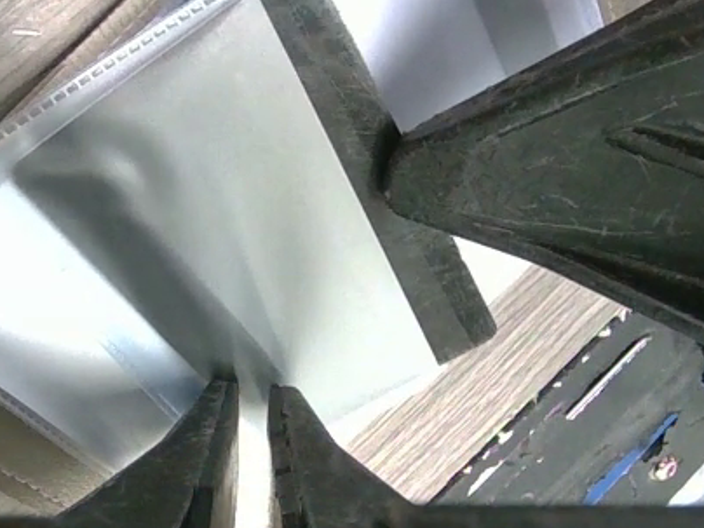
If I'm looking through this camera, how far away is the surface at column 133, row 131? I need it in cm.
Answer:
11
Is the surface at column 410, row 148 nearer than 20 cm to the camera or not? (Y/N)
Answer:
Y
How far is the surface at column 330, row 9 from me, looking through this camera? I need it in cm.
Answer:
12
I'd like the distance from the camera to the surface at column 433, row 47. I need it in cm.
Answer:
14
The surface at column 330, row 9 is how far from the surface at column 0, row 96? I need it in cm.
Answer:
5
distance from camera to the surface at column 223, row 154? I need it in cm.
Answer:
12
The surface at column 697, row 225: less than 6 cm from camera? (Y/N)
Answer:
N
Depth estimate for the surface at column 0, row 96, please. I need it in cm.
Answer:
11
